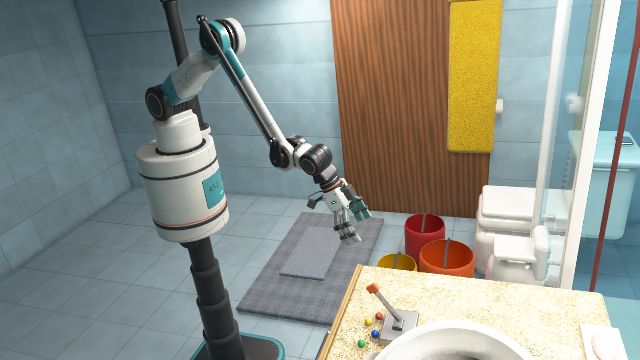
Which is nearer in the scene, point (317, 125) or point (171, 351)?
point (171, 351)

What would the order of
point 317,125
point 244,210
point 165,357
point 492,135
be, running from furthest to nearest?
point 244,210 > point 317,125 > point 492,135 > point 165,357

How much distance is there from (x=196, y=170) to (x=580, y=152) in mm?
1266

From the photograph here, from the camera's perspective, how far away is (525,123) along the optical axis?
3250 mm

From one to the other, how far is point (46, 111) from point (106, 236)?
1126mm

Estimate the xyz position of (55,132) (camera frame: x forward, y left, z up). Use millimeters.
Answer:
(3884, 2204, 396)

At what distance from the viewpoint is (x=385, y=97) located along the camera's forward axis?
132.72 inches

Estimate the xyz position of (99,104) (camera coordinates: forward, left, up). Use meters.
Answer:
(4.311, 2.040, 0.698)

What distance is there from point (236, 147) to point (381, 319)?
290.8cm

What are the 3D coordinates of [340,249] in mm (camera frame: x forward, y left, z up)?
(3335, -147, -497)

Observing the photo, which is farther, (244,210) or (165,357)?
(244,210)

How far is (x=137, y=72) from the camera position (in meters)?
4.10

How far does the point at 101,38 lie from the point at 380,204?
280.3 cm

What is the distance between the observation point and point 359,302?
154.6cm

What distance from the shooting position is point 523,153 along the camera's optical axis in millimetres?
3347

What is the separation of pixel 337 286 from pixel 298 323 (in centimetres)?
36.3

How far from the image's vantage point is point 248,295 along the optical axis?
2980 millimetres

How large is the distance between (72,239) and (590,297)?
3826 millimetres

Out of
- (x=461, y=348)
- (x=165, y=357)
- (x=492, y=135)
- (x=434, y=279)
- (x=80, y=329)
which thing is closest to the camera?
(x=461, y=348)

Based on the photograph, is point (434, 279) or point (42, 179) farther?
point (42, 179)

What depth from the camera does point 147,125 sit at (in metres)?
4.33

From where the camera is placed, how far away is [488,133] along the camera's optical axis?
10.570 feet

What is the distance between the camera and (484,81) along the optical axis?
3077 mm
